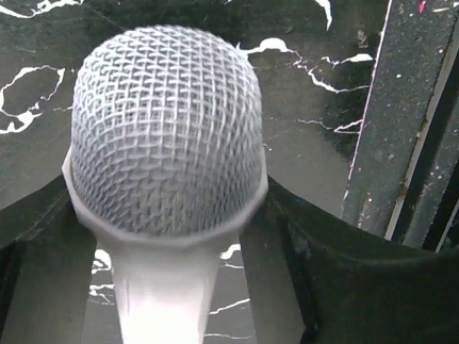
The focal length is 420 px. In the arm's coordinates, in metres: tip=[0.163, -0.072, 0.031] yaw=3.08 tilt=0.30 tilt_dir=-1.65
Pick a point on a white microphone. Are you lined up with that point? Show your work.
White microphone: pixel (165, 164)
Spot straight below the gripper: (167, 166)
Gap right in the picture ≈ 0.000 m
Gap up in the picture ≈ 0.028 m
Picture right, in the arm's axes = (cos(yaw), sin(yaw)) = (cos(3.08), sin(3.08)) = (-0.998, 0.062)
Picture up, in the arm's axes = (-sin(yaw), cos(yaw)) = (-0.062, -0.998)
Move = gap right × picture right + gap up × picture up = 0.000 × (-0.998, 0.062) + 0.028 × (-0.062, -0.998) = (-0.002, -0.028) m
Goal = tip + move = (0.163, -0.072) + (-0.002, -0.028) = (0.161, -0.100) m
Distance to move = √((-0.002)² + (-0.028)²) = 0.028 m
Lined up (within 0.02 m)? 0.028 ≥ 0.02, so no
